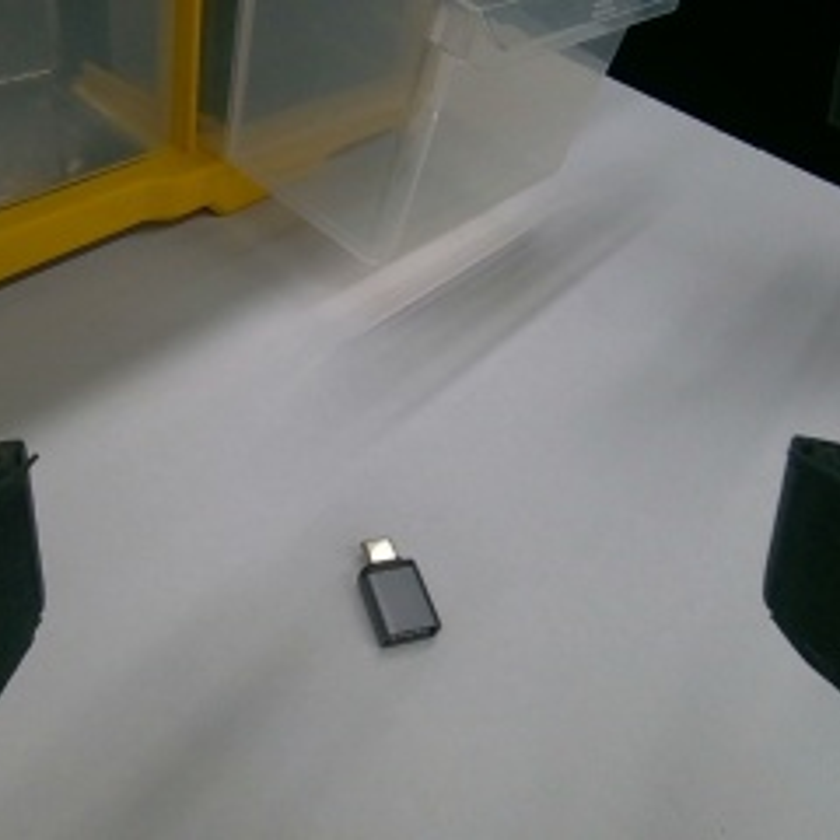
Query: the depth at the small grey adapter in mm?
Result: The small grey adapter lies at roughly 177 mm from the camera.
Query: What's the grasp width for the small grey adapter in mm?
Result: For the small grey adapter, the width is 14 mm.
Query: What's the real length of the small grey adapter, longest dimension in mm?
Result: The span of the small grey adapter along its longest direction is 26 mm.
